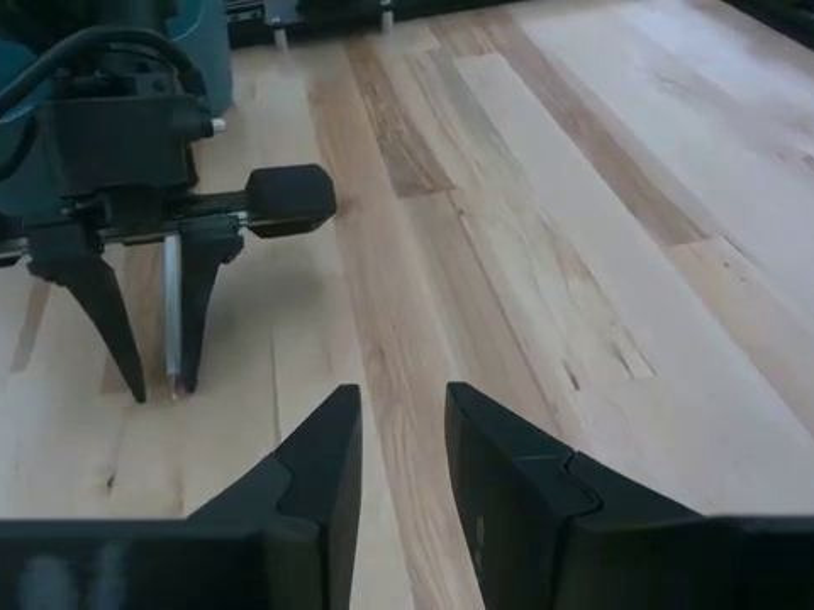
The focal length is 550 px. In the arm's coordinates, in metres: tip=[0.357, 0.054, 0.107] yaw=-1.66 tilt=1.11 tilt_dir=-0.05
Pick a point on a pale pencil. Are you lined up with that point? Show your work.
Pale pencil: pixel (170, 314)
Where the gripper would land, going straight down: (406, 592)
Error right in the picture ≈ -0.109 m
Error up in the picture ≈ 0.122 m
Picture right, in the arm's axes = (cos(yaw), sin(yaw)) = (cos(-1.66), sin(-1.66)) = (-0.089, -0.996)
Picture up, in the arm's axes = (-sin(yaw), cos(yaw)) = (0.996, -0.089)
Move = error right * picture right + error up * picture up = -0.109 * (-0.089, -0.996) + 0.122 * (0.996, -0.089) = (0.131, 0.098) m
Target = tip + move = (0.357, 0.054) + (0.131, 0.098) = (0.488, 0.152) m
Distance to move = sqrt(0.131^2 + 0.098^2) = 0.164 m
Lined up (within 0.02 m)? 0.164 >= 0.02, so no
